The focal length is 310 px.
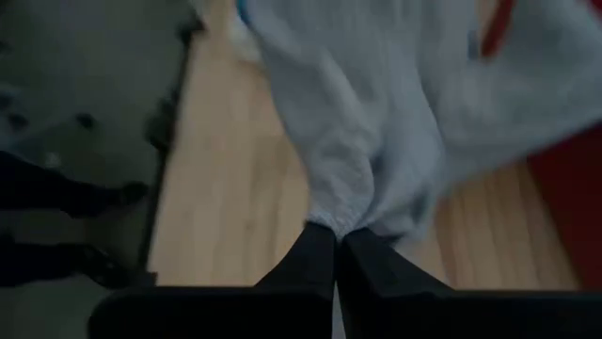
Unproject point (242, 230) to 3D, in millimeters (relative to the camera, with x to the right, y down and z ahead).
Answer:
(-97, 94, 494)

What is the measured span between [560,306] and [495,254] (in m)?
0.511

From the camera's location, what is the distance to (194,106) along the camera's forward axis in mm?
583

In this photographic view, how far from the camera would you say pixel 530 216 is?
47.7 centimetres

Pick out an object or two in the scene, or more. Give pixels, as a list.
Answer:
- garment [350, 216]

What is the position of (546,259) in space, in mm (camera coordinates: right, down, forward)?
(364, 131, 453)

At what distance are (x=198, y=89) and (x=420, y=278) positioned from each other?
609 millimetres

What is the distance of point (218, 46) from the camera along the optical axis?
0.633 m

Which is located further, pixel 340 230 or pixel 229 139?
pixel 229 139

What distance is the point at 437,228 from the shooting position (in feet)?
1.568

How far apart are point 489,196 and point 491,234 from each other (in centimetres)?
6.3

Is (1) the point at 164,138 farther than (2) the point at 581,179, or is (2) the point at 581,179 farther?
(1) the point at 164,138

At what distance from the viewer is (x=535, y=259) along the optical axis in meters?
0.454

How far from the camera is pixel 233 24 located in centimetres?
65.0

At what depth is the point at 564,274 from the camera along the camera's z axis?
44.5 cm

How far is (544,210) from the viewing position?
18.84 inches

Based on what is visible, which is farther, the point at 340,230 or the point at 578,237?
the point at 578,237

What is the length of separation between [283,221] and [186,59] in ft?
1.296
